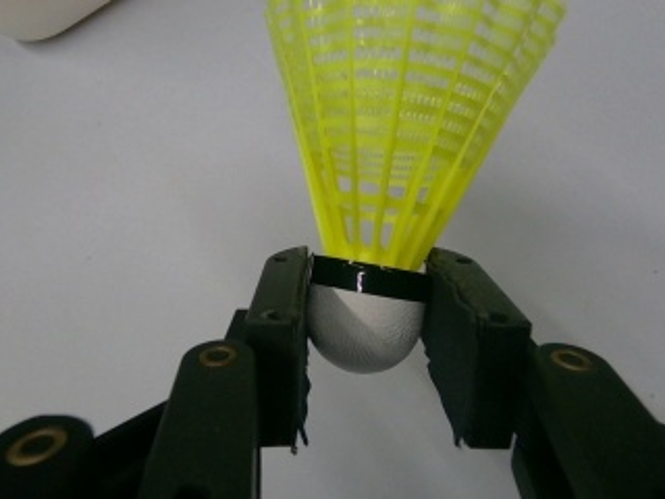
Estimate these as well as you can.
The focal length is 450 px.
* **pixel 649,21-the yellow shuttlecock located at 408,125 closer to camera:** The yellow shuttlecock located at 408,125
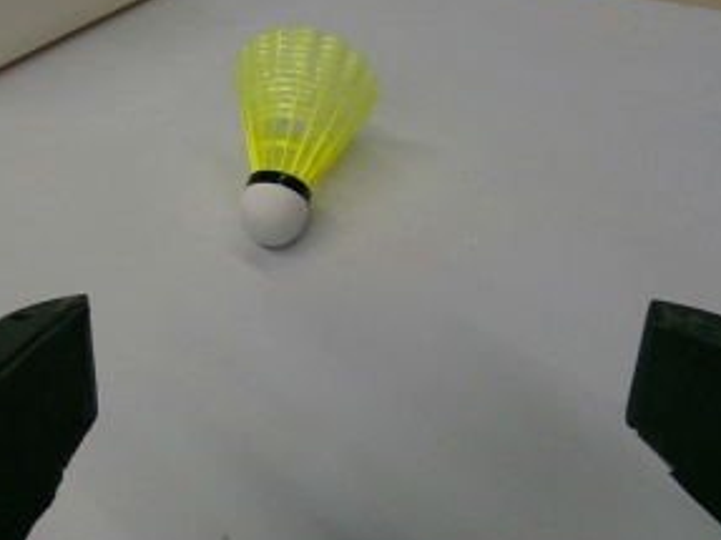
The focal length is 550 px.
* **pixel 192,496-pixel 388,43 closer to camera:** Pixel 192,496
